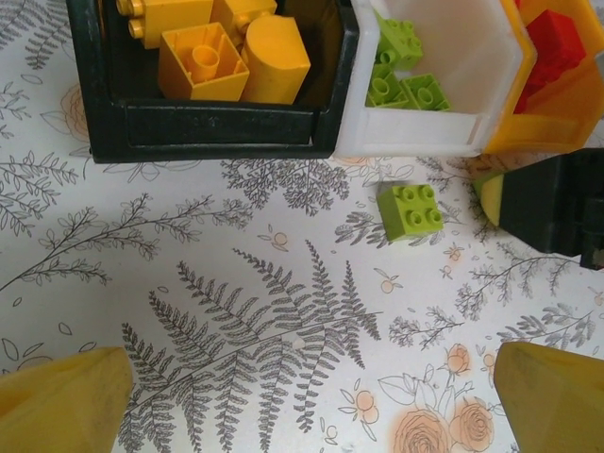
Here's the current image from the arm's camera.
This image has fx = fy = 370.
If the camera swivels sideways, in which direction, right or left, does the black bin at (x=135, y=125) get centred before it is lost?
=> left
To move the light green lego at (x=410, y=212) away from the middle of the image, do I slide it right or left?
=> right
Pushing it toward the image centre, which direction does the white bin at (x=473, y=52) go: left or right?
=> left
